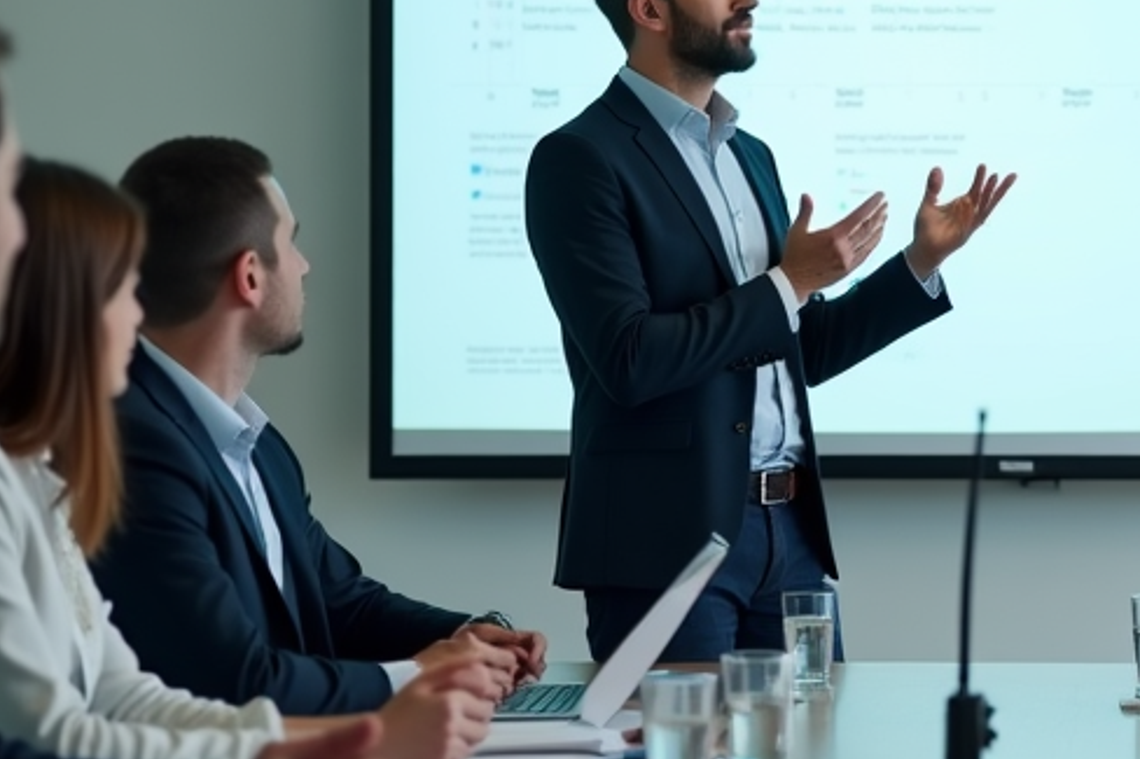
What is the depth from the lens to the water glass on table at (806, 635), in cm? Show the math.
Opposite edges: (808, 588), (816, 695)
Actual span across the line of sight: about 12.5 cm
Span in the image = sqrt((816 - 808)^2 + (695 - 588)^2) = 107 px
Focal length: about 2560 px
Depth = focal length * actual span / span in the image = 2560 * 12.5 / 107 = 299.1 cm
